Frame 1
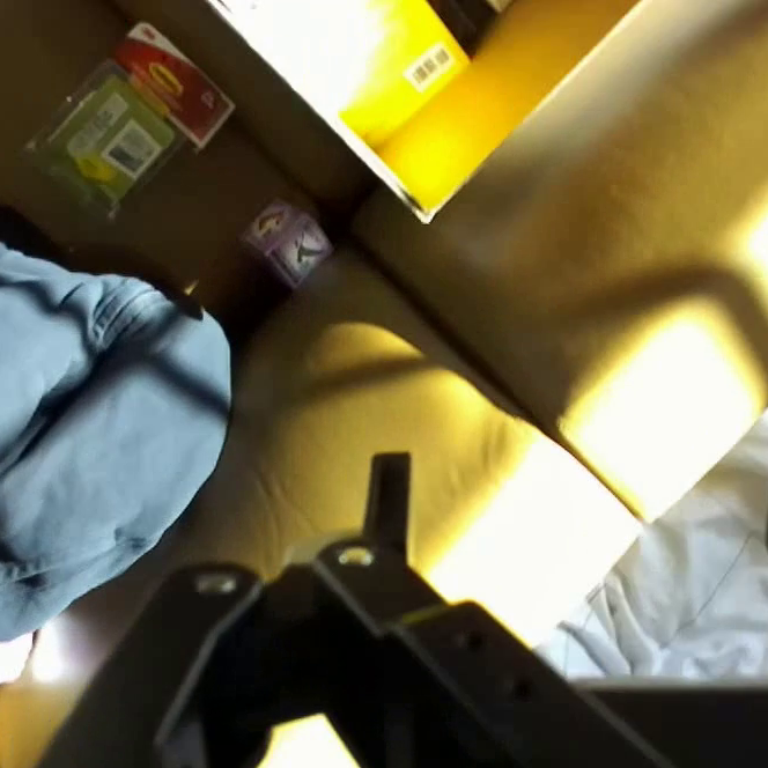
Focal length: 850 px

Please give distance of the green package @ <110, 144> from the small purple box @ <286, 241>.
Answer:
19.0 centimeters
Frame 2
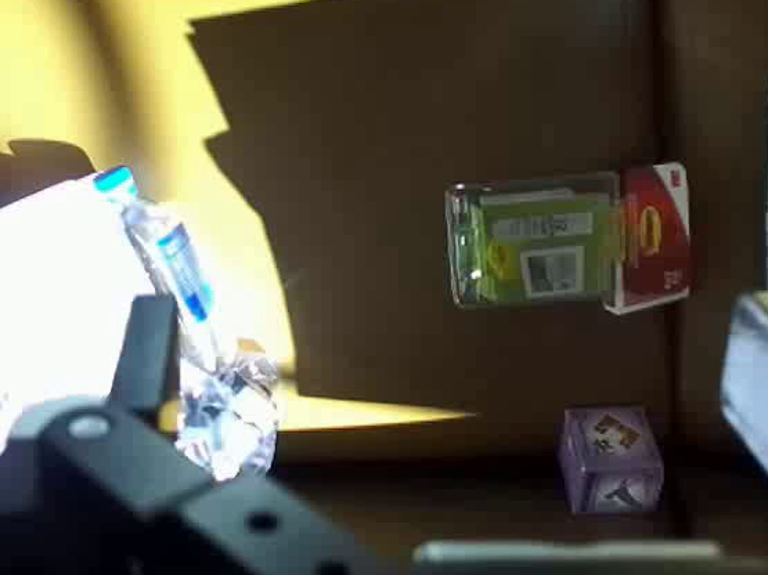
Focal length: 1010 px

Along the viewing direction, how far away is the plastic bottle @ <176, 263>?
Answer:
80.6 centimeters
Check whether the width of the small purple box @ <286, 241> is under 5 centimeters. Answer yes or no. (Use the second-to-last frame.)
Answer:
no
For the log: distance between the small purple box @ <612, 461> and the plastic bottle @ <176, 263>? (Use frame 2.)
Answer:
37.6 centimeters
